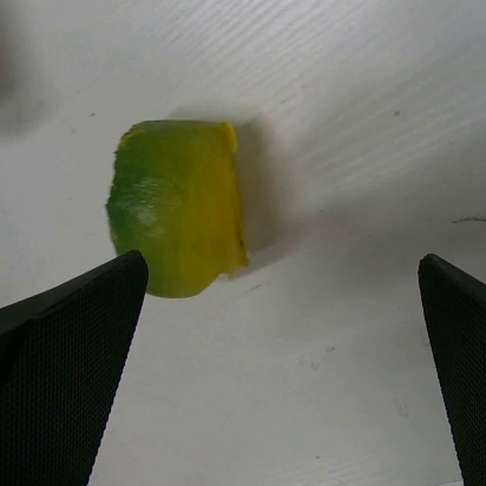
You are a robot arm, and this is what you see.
- the yellow fruit est. width: 53 millimeters
- the yellow fruit range from camera: 173 millimeters
